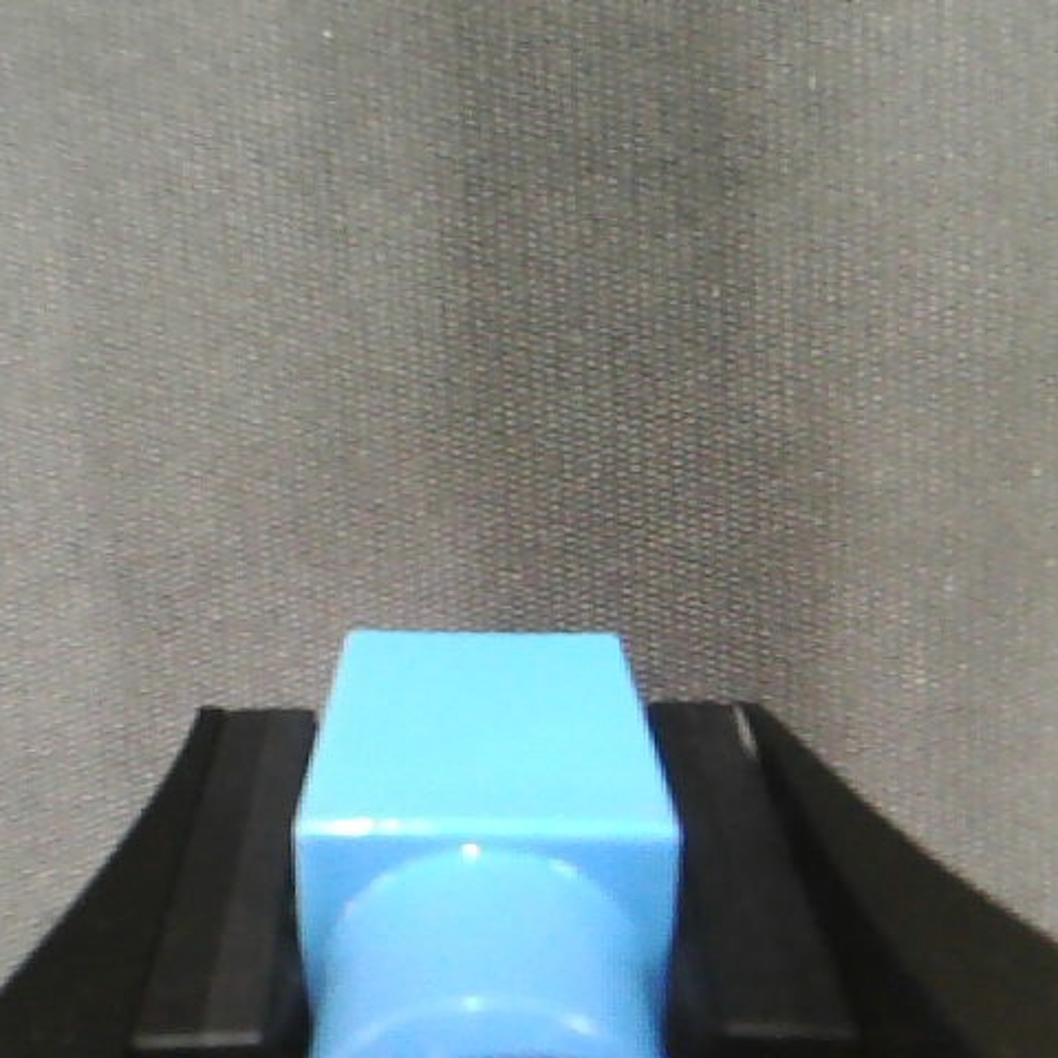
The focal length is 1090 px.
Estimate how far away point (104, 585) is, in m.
0.209
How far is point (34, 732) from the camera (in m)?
0.213
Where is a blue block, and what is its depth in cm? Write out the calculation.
Location: (488, 838)
Edge pixels: (296, 845), (679, 845)
Size in the image = 679 − 296 = 383 px
True size ≈ 2.8 cm
Depth = focal length × true size ÷ size in the image = 1090 × 2.8 ÷ 383 = 8.0 cm
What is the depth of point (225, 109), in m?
0.198
